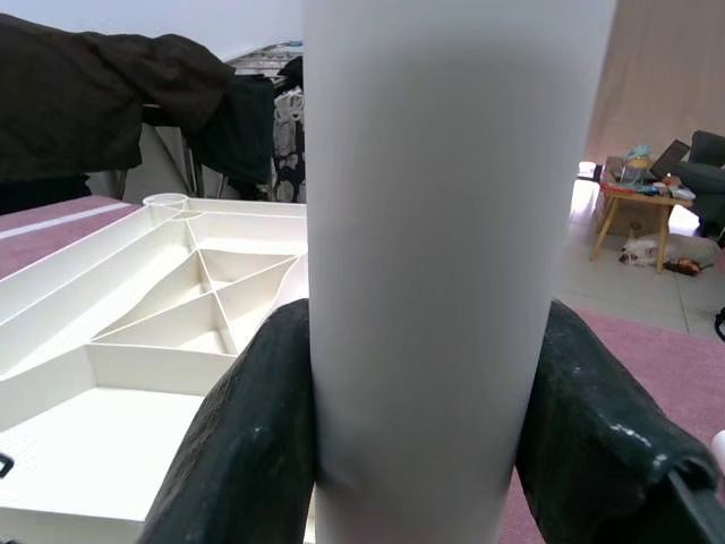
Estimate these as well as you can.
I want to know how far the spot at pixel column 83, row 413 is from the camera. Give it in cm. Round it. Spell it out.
Twenty-seven centimetres.

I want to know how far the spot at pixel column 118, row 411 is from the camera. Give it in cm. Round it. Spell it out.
Twenty-seven centimetres.

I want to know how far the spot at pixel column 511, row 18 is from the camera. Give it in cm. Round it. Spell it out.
Five centimetres.

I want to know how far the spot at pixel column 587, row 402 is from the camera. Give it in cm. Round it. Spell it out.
Six centimetres.

